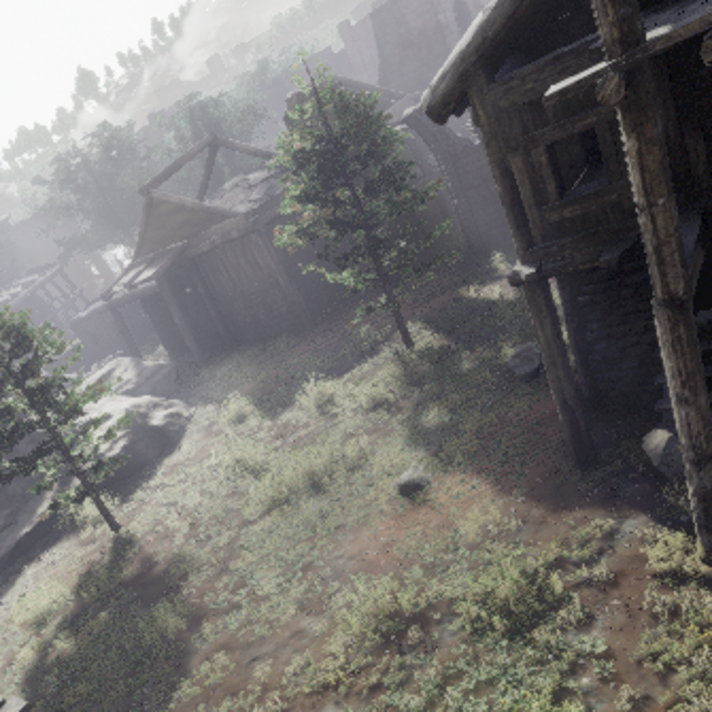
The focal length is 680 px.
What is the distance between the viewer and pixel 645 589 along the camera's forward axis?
419 inches

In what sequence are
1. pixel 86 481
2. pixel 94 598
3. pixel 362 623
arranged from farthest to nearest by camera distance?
1. pixel 86 481
2. pixel 94 598
3. pixel 362 623

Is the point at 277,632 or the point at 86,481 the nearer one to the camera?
the point at 277,632

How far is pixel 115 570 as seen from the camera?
54.9 ft

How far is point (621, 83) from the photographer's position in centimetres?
808

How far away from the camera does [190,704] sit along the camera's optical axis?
11.7 m

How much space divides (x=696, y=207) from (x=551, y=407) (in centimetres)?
665

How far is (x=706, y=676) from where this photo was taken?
882 centimetres

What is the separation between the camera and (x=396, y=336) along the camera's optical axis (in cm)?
2504

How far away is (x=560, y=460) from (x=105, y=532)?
13383mm

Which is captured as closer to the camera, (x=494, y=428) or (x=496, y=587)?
(x=496, y=587)

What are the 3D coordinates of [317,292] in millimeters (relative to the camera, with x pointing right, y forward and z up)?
(-1835, 30887, 2584)

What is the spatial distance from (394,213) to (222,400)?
395 inches

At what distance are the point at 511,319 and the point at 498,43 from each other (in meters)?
12.1

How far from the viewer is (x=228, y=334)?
107 ft

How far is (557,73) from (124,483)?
1803 centimetres

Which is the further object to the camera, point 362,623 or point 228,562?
point 228,562

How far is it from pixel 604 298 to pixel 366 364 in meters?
10.1

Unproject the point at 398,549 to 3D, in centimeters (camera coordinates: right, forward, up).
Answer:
(85, 1373, -404)

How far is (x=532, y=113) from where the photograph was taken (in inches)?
447

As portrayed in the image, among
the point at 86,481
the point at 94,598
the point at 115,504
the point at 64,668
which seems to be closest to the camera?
the point at 64,668

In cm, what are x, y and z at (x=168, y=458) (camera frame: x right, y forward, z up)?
(-664, 2317, -367)

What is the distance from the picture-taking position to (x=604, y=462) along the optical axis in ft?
45.6
